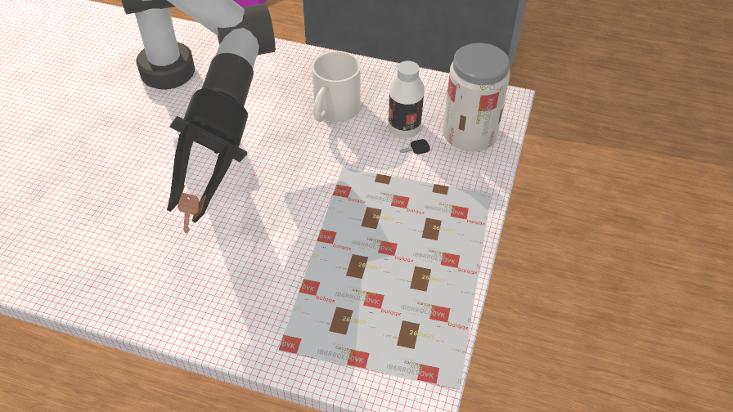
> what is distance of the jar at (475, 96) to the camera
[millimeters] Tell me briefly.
Approximately 945 millimeters.
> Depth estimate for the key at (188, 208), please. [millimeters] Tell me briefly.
Estimated at 786 millimeters.
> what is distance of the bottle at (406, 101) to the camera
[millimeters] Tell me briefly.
Approximately 993 millimeters.
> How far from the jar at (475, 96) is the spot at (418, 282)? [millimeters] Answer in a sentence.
They're about 260 millimeters apart.
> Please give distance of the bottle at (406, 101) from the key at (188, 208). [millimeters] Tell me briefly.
Somewhere around 357 millimeters.
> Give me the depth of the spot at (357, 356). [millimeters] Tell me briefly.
Depth: 815 millimeters.
